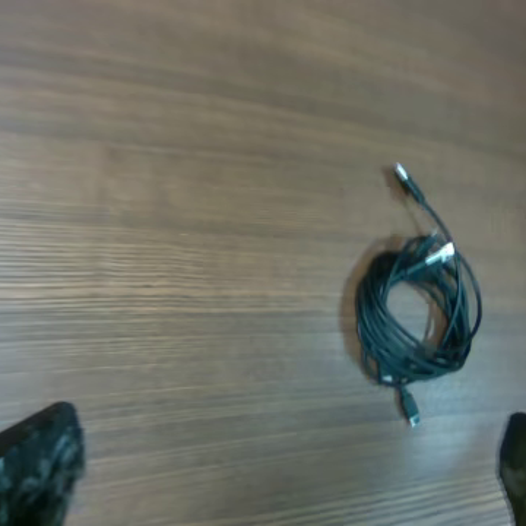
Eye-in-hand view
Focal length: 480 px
Does the silver connector at pixel <440, 256> appear on the right-hand side relative to the gripper?
Answer:
Yes
Determine the axial distance between the fingertips and the silver connector at pixel <440, 256>.
Answer:
0.260 m
